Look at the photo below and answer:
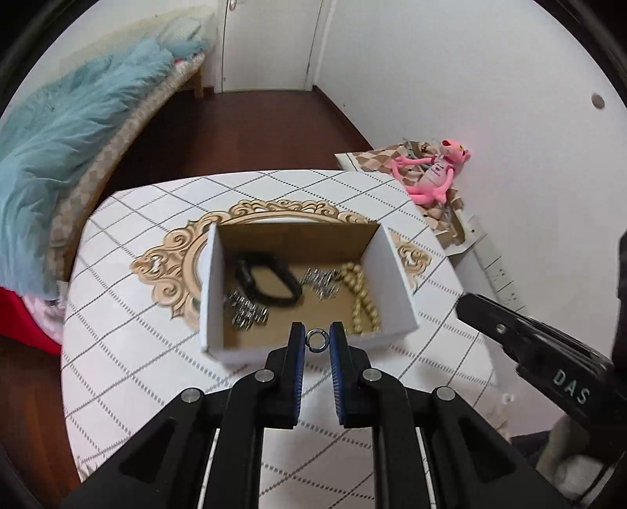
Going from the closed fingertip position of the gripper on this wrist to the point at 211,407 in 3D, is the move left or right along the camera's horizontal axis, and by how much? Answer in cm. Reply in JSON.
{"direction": "left", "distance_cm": 3.6}

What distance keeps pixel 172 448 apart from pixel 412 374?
255mm

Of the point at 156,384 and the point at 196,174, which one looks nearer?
the point at 156,384

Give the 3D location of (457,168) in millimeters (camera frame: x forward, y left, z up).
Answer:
(701, -509, 348)

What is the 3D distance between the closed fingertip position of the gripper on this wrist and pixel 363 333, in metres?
0.14

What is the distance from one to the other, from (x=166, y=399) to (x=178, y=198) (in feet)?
0.92

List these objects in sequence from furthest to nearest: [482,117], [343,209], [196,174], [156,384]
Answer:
[196,174]
[482,117]
[343,209]
[156,384]

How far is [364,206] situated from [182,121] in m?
1.68

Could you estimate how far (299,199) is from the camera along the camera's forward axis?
353 millimetres

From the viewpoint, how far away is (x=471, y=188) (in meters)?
0.67

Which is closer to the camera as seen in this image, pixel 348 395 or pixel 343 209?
pixel 348 395

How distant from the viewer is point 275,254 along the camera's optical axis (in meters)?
0.27

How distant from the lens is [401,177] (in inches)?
32.29

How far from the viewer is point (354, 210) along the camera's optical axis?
14.22 inches

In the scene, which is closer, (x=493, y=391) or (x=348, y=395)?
(x=348, y=395)

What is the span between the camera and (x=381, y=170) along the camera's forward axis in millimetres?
824

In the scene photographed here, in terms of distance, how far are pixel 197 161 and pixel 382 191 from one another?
107.7 cm

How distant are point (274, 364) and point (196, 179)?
0.36 metres

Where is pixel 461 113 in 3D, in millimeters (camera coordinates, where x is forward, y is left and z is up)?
(605, -514, 536)

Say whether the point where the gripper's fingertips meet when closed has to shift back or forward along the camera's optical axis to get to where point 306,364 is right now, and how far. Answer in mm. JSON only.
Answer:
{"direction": "forward", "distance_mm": 98}

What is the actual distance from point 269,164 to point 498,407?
126.2 cm

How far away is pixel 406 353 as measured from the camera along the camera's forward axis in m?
0.25

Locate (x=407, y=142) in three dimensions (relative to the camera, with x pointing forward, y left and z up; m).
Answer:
(0.859, -0.387, 0.517)

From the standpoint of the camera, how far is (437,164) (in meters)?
0.70

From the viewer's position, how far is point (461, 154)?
63.3cm

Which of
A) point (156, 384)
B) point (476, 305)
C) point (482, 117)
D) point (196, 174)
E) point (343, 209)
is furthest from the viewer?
point (196, 174)

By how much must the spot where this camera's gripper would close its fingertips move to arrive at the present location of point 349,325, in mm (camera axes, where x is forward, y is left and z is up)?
(128, -39, -31)
